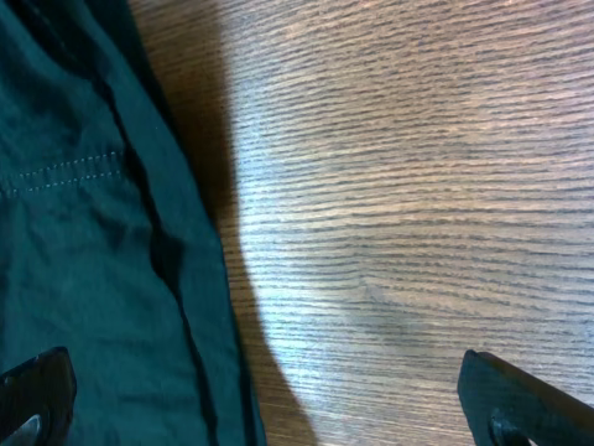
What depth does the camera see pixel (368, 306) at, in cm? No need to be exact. 14 cm
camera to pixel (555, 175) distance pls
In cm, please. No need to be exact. 11 cm
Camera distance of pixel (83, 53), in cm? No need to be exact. 14 cm
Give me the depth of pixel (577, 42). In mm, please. 102 mm
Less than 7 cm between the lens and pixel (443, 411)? no
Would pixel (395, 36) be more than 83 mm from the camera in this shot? yes
